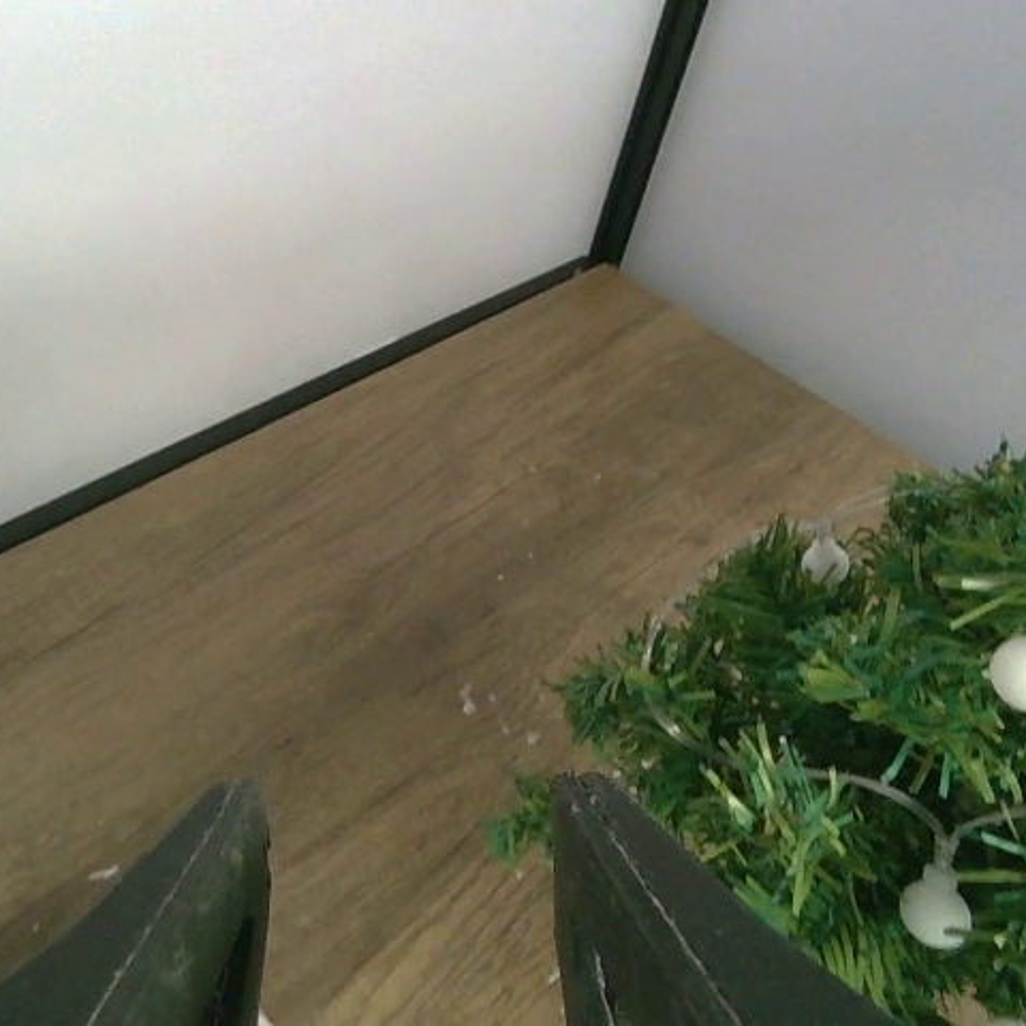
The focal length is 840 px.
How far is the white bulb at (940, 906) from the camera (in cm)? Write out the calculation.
Actual size ≈ 1.5 cm
Edges: (904, 923), (963, 897)
Size in pixels = √((963 - 904)² + (923 - 897)²) = 64 px
Depth = focal length · actual size / size in pixels = 840 · 1.5 / 64 = 19.7 cm
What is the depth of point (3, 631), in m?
0.543
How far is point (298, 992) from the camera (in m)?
0.422
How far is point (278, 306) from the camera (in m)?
0.678
